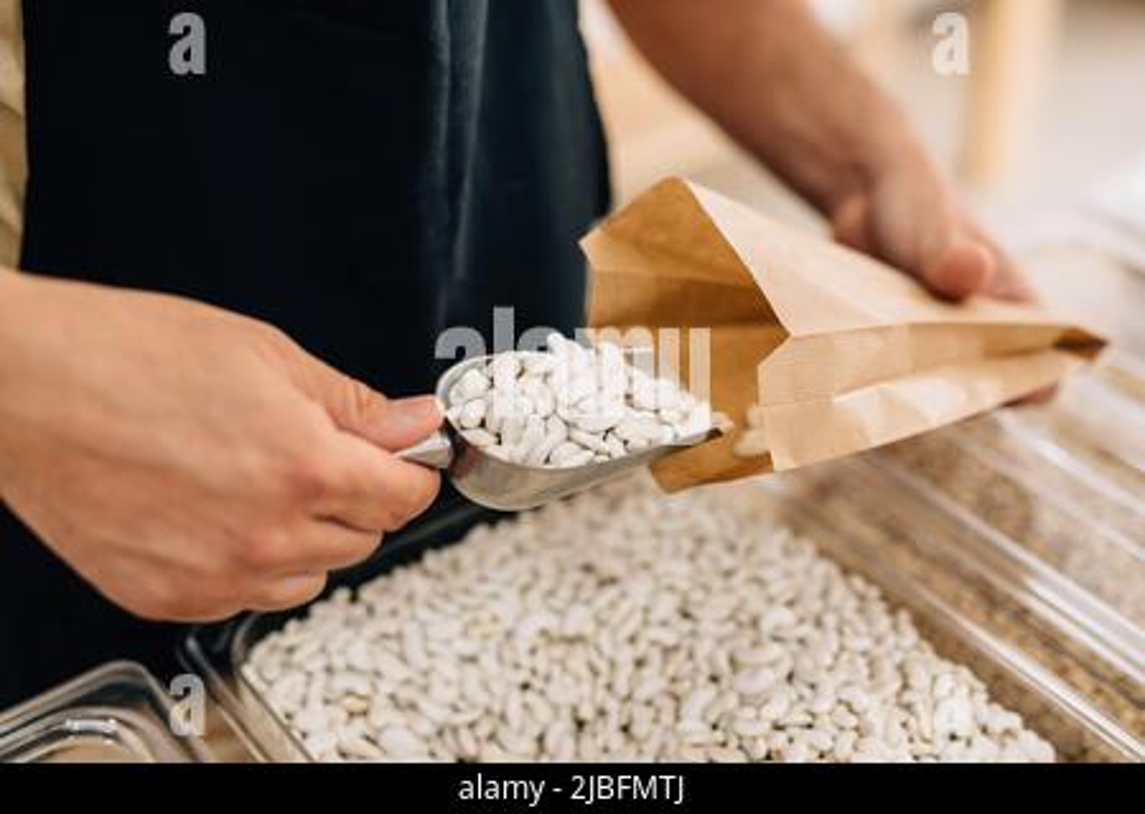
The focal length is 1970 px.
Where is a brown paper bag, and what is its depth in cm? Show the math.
Position in the image: (812, 331)
Edges: (594, 275), (1062, 377)
Size in the image = √((1062 − 594)² + (377 − 275)²) = 479 px
Actual size ≈ 21.9 cm
Depth = focal length × actual size / size in the image = 1970 × 21.9 / 479 = 90.1 cm
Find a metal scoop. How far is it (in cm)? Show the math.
Position in the image: (520, 476)
Edges: (398, 454), (718, 433)
Size in the image = √((718 − 398)² + (454 − 433)²) = 321 px
Actual size ≈ 13.1 cm
Depth = focal length × actual size / size in the image = 1970 × 13.1 / 321 = 80.4 cm
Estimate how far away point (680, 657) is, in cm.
94.2
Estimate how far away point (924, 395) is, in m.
0.927
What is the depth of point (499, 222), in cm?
98.9
